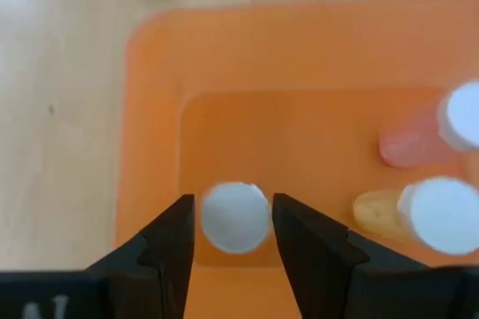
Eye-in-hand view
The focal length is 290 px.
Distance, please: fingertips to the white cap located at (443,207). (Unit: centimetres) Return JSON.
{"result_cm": 7.1}
